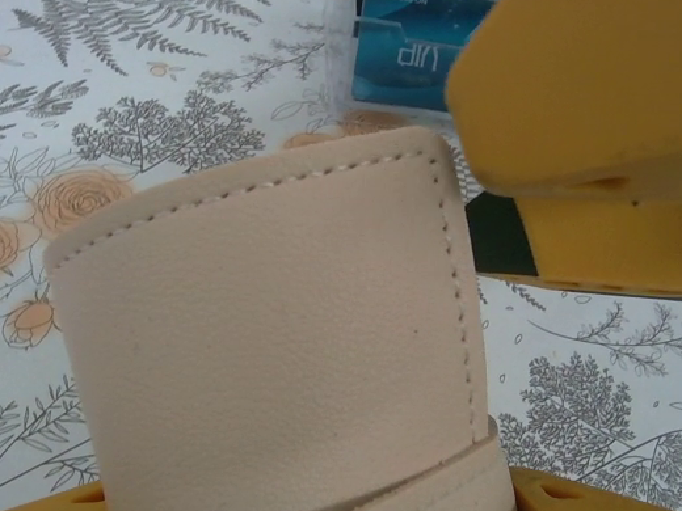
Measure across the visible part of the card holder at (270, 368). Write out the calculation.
Real size ≈ 5.2 cm
Edges: (90, 433), (485, 365)
Size in pixels = √((485 - 90)² + (433 - 365)²) = 401 px
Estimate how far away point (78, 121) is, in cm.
23.7
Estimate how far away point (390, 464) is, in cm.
6.2
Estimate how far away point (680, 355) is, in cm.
23.3
